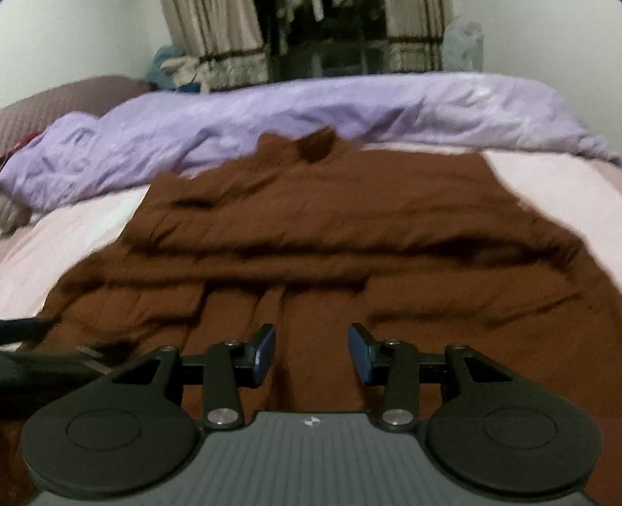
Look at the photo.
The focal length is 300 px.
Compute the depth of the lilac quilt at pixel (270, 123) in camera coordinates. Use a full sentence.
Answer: From the lens, the lilac quilt at pixel (270, 123) is about 55.5cm away.
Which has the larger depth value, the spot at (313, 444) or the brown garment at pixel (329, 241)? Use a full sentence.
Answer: Seen from the camera, of the spot at (313, 444) and the brown garment at pixel (329, 241) the further one is the brown garment at pixel (329, 241).
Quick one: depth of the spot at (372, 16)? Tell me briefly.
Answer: The spot at (372, 16) is at a depth of 239.1cm.
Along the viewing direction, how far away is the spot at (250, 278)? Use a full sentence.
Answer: The z-distance from the camera to the spot at (250, 278) is 22.6cm.
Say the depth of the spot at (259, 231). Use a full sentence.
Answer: The image puts the spot at (259, 231) at a depth of 24.3cm.
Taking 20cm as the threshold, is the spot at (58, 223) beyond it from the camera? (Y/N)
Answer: Y
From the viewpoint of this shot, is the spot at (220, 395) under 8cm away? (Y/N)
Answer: Y
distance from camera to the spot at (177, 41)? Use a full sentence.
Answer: The distance between the lens and the spot at (177, 41) is 201.3cm.
